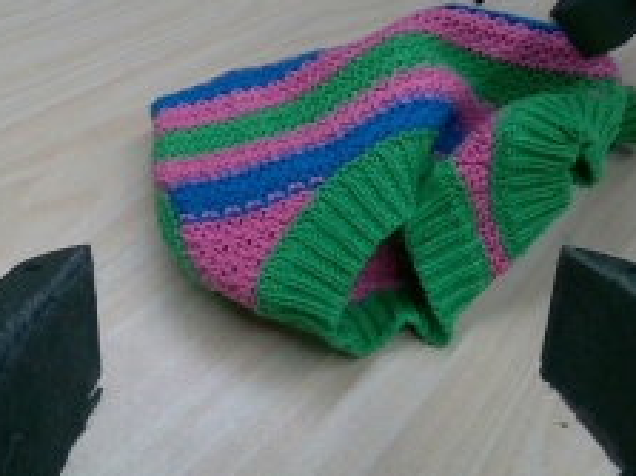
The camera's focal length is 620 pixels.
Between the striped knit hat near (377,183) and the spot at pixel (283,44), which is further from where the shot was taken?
the spot at pixel (283,44)
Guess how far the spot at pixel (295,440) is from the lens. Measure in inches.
6.5in
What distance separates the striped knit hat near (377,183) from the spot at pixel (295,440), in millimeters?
73mm
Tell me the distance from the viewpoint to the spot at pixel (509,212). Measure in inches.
7.3in
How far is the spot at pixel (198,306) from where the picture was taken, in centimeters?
18.9cm
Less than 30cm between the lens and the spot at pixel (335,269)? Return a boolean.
true
